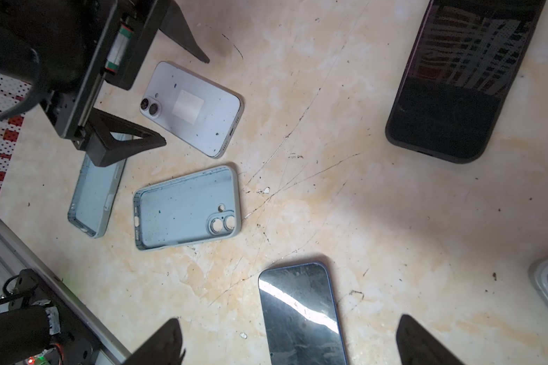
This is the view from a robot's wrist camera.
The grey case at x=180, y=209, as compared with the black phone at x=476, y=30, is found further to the left in the image.
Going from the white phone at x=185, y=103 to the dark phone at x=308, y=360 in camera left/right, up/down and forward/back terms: 14 cm right, 24 cm down and 8 cm back.
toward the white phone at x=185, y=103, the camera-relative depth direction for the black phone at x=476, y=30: farther
